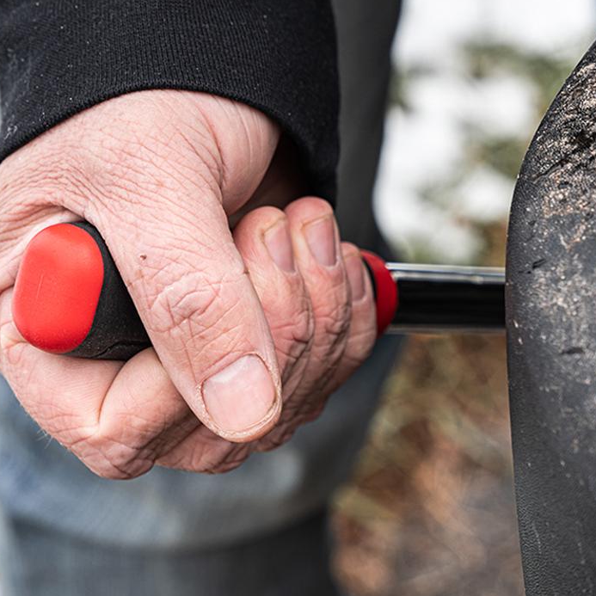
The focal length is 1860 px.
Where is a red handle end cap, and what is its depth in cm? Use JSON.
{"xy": [58, 289], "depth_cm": 47.3}
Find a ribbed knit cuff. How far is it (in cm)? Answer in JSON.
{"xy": [163, 8], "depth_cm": 52.5}
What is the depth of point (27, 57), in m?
0.53
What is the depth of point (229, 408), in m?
0.50
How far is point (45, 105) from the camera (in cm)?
51.3
